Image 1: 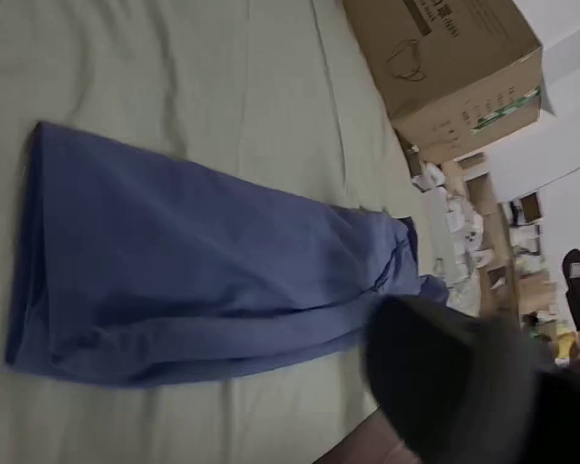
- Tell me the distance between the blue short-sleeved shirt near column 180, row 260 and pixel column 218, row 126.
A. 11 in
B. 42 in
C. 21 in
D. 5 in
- D. 5 in
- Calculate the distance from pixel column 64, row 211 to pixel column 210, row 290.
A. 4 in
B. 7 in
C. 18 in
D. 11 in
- A. 4 in
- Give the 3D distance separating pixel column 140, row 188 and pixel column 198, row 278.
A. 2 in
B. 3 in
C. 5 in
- B. 3 in
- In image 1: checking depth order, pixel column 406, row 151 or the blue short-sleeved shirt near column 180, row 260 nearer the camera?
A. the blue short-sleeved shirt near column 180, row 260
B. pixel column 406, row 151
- A. the blue short-sleeved shirt near column 180, row 260
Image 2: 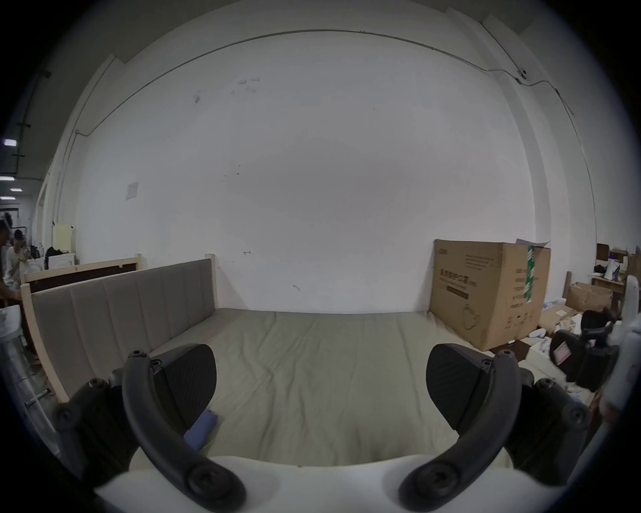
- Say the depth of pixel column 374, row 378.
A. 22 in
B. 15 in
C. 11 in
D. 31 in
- A. 22 in
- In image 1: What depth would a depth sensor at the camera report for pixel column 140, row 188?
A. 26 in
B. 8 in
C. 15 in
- B. 8 in
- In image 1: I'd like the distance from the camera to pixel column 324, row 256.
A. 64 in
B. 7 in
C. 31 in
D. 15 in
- D. 15 in
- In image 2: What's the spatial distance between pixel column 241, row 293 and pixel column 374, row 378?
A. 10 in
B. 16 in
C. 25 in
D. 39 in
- D. 39 in
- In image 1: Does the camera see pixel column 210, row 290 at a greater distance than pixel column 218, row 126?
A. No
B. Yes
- A. No
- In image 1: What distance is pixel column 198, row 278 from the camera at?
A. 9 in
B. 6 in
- A. 9 in
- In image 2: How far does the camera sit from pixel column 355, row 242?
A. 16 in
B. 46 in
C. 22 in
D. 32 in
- B. 46 in
